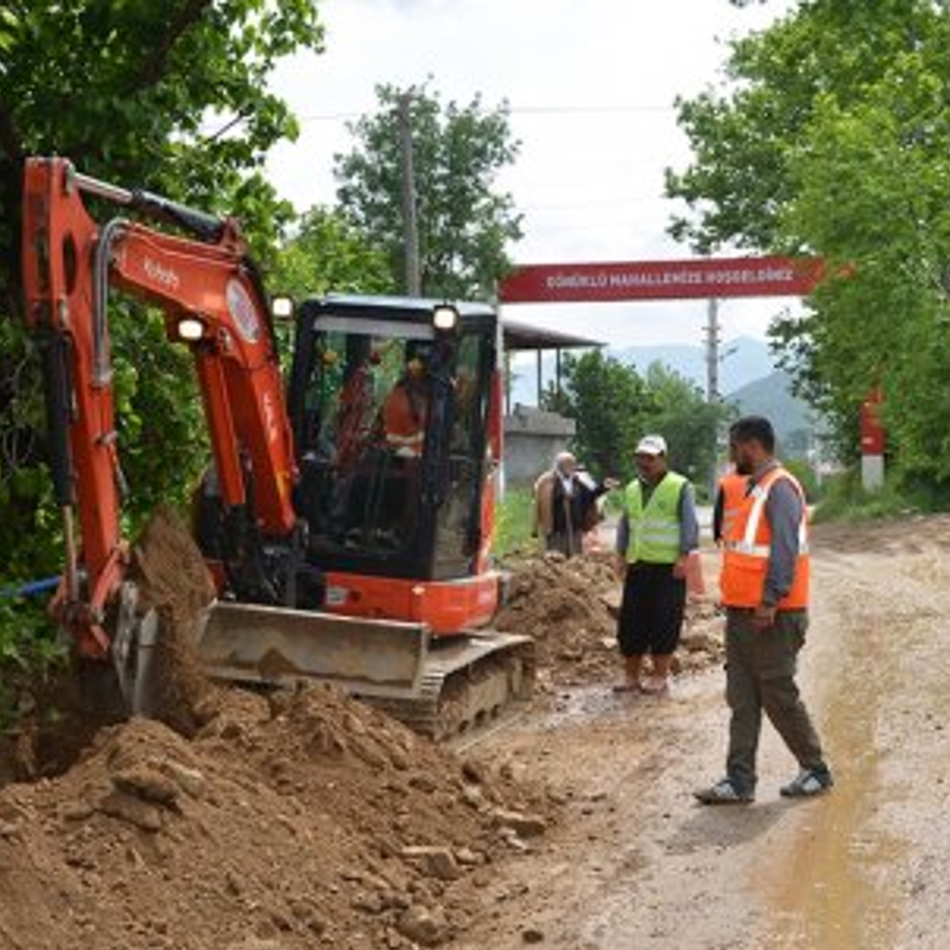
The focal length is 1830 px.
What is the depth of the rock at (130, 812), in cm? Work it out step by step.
Edges: (101, 800), (166, 824)
Real size ≈ 25.4 cm
Size in pixels = √((166 − 101)² + (824 − 800)²) = 69 px
Depth = focal length × real size / size in pixels = 1830 × 25.4 / 69 = 673.7 cm
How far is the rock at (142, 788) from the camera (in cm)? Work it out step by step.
Edges: (118, 771), (179, 798)
Real size ≈ 24.7 cm
Size in pixels = √((179 − 118)² + (798 − 771)²) = 67 px
Depth = focal length × real size / size in pixels = 1830 × 24.7 / 67 = 674.6 cm
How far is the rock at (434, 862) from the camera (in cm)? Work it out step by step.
Edges: (401, 857), (459, 860)
Real size ≈ 24.2 cm
Size in pixels = √((459 − 401)² + (860 − 857)²) = 58 px
Depth = focal length × real size / size in pixels = 1830 × 24.2 / 58 = 763.6 cm
